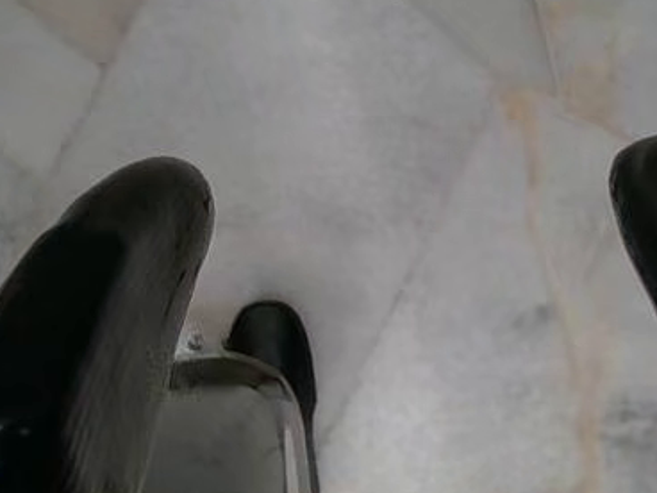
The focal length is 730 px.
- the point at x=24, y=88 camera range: 0.629 m.
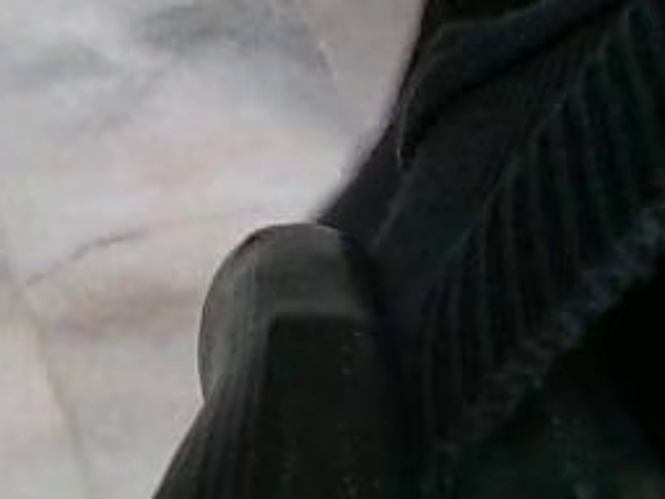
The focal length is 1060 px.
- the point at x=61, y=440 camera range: 0.754 m.
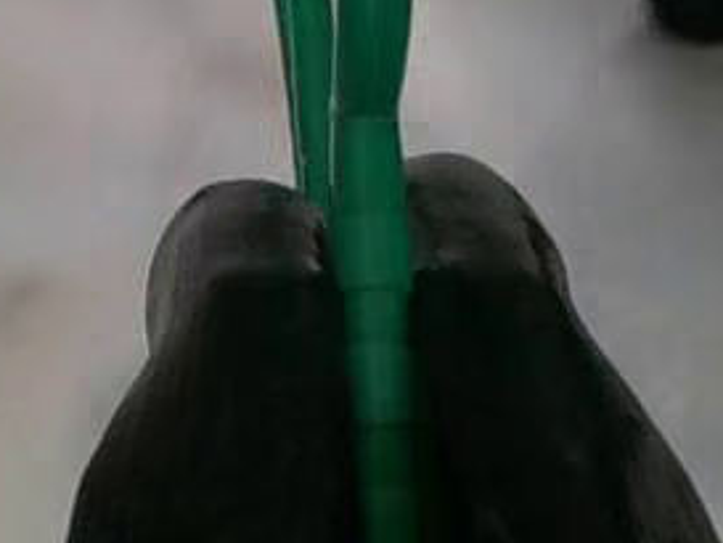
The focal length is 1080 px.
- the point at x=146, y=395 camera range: 0.069 m.
